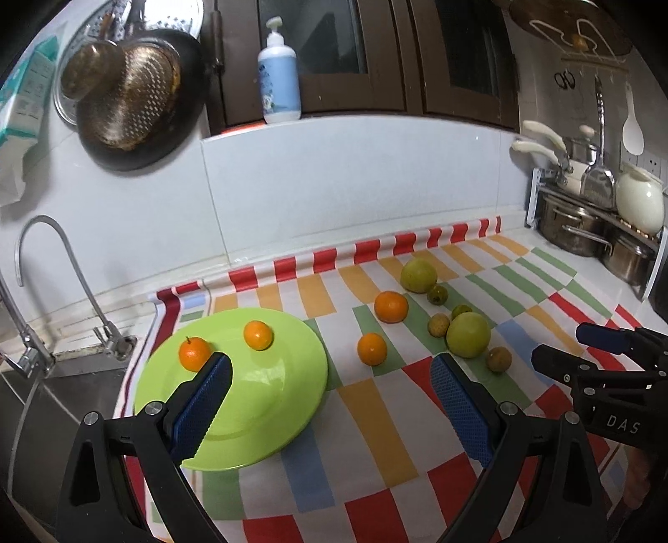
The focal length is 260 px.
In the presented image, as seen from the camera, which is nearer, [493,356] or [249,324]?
[493,356]

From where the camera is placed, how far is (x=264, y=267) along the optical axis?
393 mm

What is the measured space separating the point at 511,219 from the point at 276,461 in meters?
0.678

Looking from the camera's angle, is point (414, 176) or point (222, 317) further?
point (414, 176)

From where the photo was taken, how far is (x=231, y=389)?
0.774 ft

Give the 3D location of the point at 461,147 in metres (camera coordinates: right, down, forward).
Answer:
(0.258, -0.269, 0.406)

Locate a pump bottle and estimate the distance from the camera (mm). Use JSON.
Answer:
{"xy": [279, 74], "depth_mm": 277}

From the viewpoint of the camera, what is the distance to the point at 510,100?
0.429m

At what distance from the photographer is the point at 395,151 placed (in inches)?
15.09

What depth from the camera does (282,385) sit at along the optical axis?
23.7 centimetres

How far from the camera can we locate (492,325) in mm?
277

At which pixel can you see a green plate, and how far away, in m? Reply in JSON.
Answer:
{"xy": [267, 401], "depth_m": 0.222}

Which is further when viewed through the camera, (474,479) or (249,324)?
(249,324)

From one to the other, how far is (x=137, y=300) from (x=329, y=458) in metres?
0.406

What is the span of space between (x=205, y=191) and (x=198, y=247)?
0.094 m

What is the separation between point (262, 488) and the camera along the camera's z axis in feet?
0.493

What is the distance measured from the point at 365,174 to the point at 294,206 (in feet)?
0.421

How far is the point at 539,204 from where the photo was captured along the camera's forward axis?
480mm

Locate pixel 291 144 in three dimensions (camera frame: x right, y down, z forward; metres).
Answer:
(-0.058, -0.205, 0.336)
